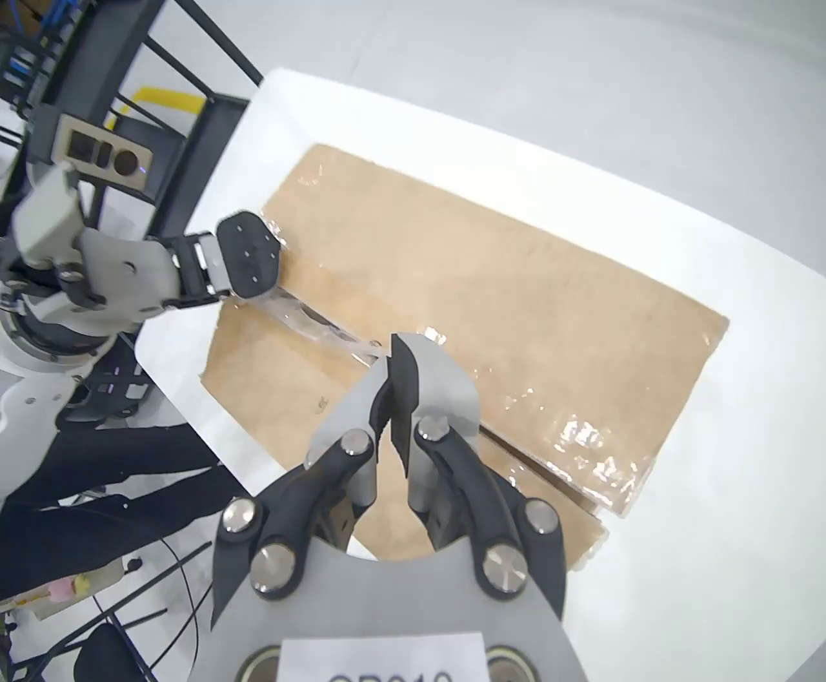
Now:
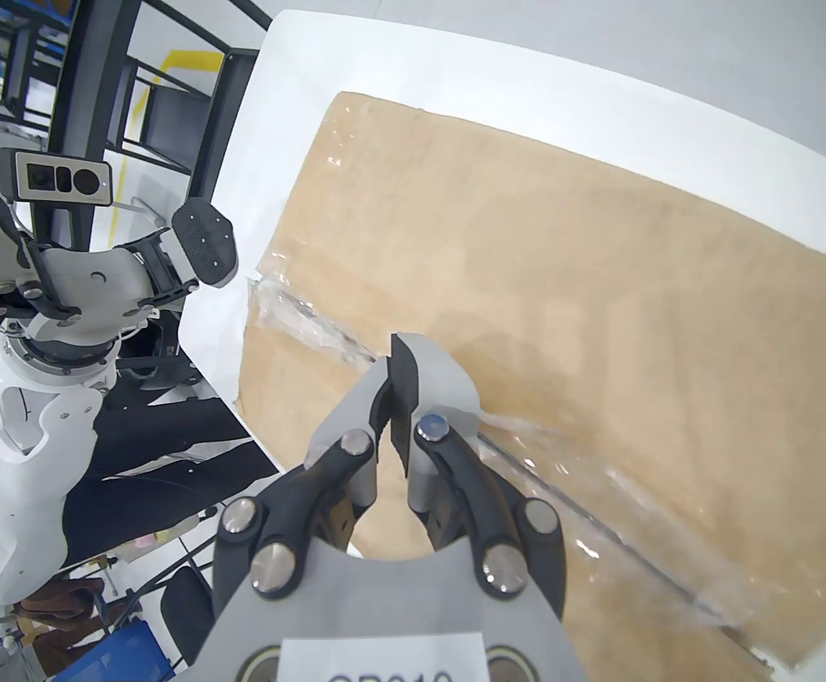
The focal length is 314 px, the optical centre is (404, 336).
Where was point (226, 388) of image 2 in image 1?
[188, 401]
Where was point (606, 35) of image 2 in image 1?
[537, 121]
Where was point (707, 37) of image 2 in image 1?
[615, 126]
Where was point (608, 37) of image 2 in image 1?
[538, 123]
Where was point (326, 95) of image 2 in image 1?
[313, 143]
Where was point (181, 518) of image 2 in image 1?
[111, 558]
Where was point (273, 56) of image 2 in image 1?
[266, 107]
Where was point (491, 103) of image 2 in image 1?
[448, 163]
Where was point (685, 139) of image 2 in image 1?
[584, 196]
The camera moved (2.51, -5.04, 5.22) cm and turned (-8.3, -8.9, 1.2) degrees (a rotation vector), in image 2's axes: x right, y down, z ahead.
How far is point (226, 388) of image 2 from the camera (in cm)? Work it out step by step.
Match in image 1: (188, 401)
Lens distortion: small
Corrected for the turn = (188, 401) rotated by (8.3, 8.9, -1.2) degrees = (257, 355)
Disparity in y = 355 - 388 = -33 px
Pixels from centre = 355 - 336 = 19 px
Depth = (focal length * move down - pixels from centre * move ahead) / disparity = (314 * (-5.04) - 19 * 5.22) / (-33) = (-1582.56 - 99.18) / (-33) = -1681.74 / (-33) = 51.0 cm
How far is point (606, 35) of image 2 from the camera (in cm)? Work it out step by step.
Match in image 1: (537, 121)
Lens distortion: too large to triangulate
Depth: about 67.0 cm
